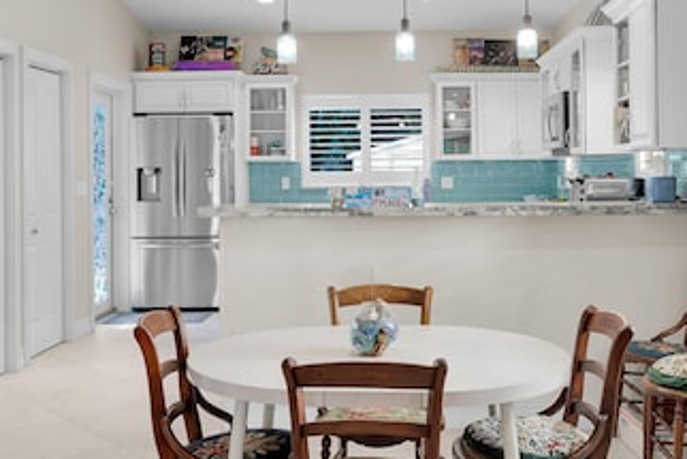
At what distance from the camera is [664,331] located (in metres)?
3.87

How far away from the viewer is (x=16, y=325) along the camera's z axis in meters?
5.42

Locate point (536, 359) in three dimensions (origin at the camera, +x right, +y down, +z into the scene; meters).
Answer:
(0.60, 0.40, 2.49)

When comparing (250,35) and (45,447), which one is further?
(250,35)

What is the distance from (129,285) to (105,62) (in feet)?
6.77

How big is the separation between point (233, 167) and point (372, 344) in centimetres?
523

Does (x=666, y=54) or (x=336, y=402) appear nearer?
(x=336, y=402)

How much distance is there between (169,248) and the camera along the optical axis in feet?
24.3

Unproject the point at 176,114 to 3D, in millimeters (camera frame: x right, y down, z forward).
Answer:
(-1569, -1091, 7474)

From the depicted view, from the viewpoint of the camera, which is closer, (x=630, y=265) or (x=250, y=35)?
(x=630, y=265)

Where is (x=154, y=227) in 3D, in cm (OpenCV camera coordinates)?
(-173, -3, 742)

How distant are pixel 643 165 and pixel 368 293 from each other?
2.71m

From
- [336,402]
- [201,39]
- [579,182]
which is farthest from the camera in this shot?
[201,39]

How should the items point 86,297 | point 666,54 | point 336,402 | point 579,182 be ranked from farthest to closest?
point 86,297 → point 579,182 → point 666,54 → point 336,402

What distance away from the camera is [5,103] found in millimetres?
5290

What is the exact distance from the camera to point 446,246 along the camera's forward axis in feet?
13.2

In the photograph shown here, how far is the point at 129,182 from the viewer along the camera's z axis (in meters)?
7.39

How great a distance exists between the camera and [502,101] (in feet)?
24.3

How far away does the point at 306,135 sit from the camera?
7719mm

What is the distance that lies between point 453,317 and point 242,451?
186cm

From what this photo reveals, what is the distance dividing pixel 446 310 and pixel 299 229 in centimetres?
85

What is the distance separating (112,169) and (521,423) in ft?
18.2

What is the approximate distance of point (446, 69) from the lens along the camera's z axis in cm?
751
